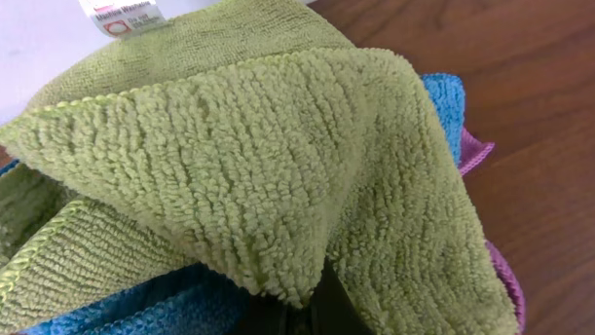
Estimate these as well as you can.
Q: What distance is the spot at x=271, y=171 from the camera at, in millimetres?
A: roughly 78 mm
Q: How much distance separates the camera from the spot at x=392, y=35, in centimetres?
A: roughly 21.8 cm
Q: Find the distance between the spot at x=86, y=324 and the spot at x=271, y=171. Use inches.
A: roughly 2.8 in
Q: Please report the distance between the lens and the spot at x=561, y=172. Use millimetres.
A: roughly 183 mm
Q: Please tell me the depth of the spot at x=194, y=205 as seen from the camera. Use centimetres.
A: roughly 7.6 cm
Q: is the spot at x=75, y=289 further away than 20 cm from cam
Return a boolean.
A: false
